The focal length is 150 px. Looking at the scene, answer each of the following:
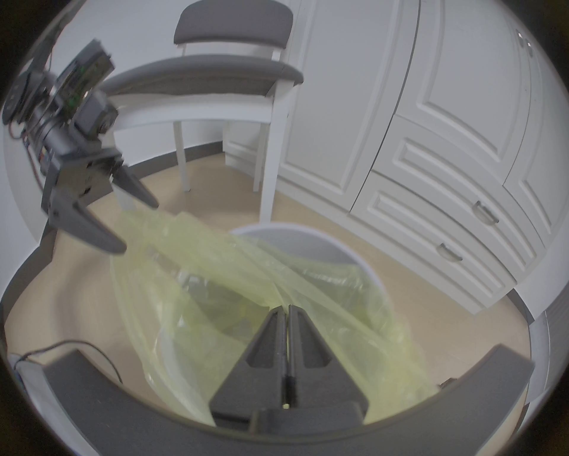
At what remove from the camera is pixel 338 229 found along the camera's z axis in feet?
2.00

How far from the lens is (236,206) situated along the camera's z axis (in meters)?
0.61

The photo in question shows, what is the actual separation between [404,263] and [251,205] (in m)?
0.67

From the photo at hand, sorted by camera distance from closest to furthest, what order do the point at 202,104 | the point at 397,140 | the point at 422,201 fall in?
the point at 202,104 < the point at 397,140 < the point at 422,201

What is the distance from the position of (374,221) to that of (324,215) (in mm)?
209

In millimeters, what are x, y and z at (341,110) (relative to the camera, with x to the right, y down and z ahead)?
(180, -374, 398)

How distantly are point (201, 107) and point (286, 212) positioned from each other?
494 millimetres

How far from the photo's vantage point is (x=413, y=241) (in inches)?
17.61

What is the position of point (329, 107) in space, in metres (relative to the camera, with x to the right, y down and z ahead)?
(0.148, -0.396, 0.412)

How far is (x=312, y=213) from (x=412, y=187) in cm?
39.7

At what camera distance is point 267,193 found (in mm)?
308

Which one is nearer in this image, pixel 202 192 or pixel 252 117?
pixel 252 117

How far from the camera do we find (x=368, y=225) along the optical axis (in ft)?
1.78

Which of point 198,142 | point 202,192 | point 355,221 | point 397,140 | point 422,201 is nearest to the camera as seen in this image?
point 397,140

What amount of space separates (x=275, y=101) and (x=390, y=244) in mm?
588

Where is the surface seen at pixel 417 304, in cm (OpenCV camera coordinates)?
(45.8, 26.1, 39.2)

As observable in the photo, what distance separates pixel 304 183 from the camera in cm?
62.8

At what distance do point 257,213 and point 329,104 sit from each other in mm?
469

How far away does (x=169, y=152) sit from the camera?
73.8 centimetres

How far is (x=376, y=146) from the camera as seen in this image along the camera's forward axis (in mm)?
392

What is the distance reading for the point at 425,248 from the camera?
42.6 cm

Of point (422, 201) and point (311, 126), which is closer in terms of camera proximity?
point (422, 201)

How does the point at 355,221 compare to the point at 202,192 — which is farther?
the point at 202,192
